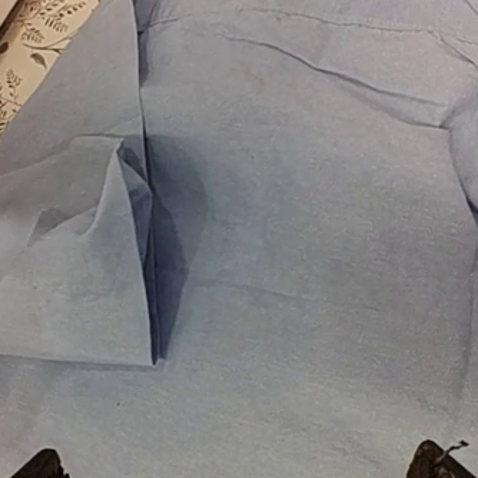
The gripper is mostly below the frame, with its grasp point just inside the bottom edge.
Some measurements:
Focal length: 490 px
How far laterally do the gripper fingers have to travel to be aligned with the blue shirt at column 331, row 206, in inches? 2.0 in to the right.
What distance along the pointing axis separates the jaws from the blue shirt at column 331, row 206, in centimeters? 16.7 cm.
